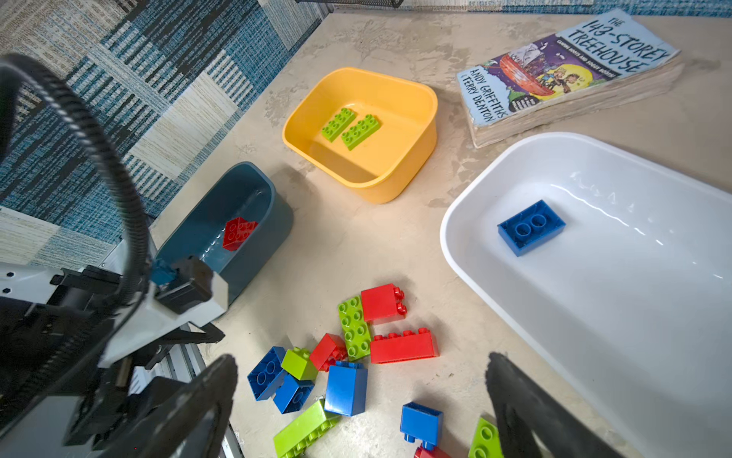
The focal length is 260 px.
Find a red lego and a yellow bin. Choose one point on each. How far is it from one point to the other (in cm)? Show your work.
Red lego: at (408, 347), depth: about 25.8 cm
Yellow bin: at (354, 88), depth: about 46.2 cm
Gap in the image plane: about 35.0 cm
Depth gap = 46.2 - 25.8 = 20.4 cm
Straight-line distance = sqrt(gap in the image plane^2 + depth gap^2) = sqrt(35.0^2 + 20.4^2) = 40.5 cm
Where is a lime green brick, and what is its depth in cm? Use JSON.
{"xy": [357, 336], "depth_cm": 30.3}
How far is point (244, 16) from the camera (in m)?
0.645
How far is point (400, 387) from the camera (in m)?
0.273
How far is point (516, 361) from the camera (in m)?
0.244
